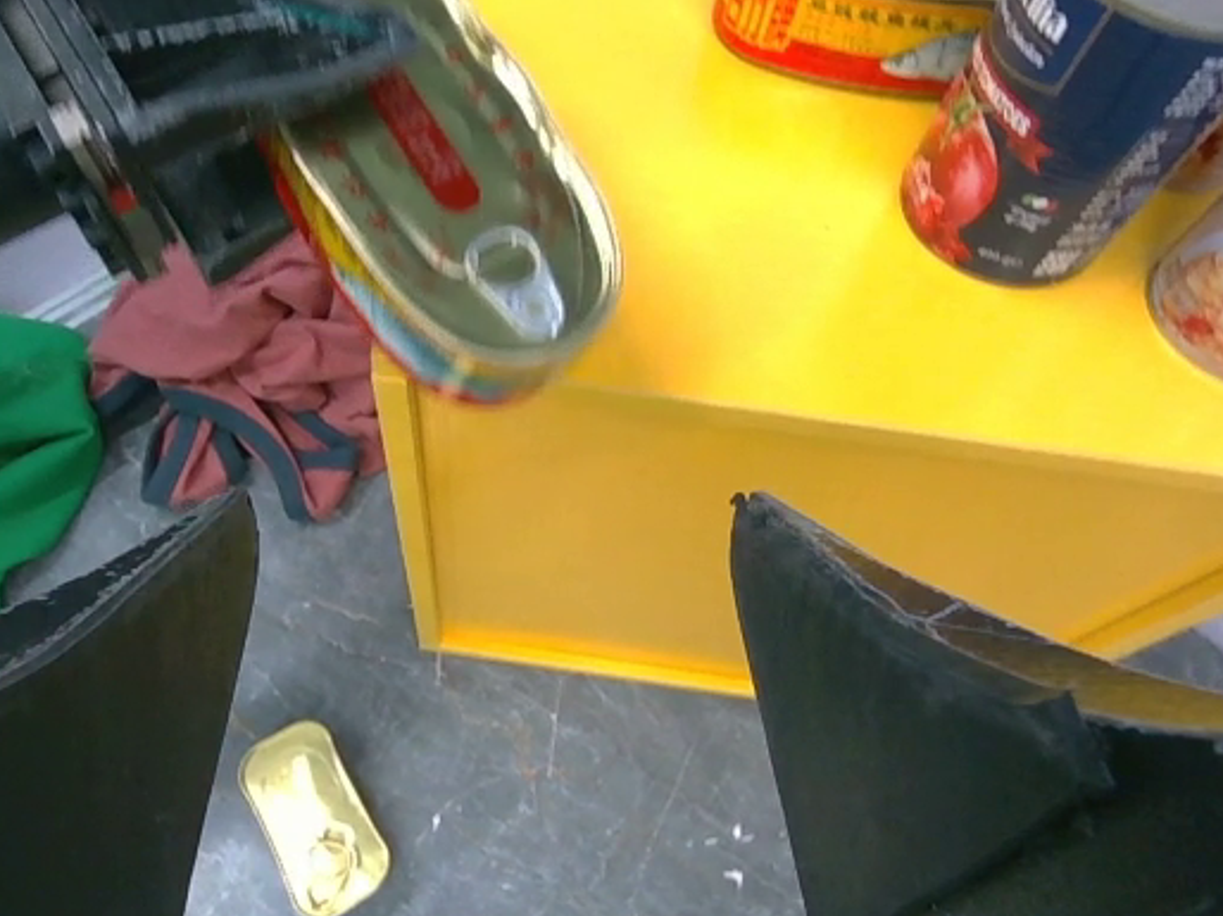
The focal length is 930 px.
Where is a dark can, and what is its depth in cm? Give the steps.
Location: (1117, 46)
Endpoints: (995, 17), (1204, 130)
Span in pixels = √((1204 - 995)² + (130 - 17)²) = 238 px
True span ≈ 6.6 cm
Distance from the camera = focal length · true span / span in pixels = 930 · 6.6 / 238 = 25.8 cm
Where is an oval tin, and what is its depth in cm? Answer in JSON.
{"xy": [467, 210], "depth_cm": 25.8}
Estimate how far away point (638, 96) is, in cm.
36.7
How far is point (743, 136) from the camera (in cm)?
35.8
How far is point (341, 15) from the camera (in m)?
0.242
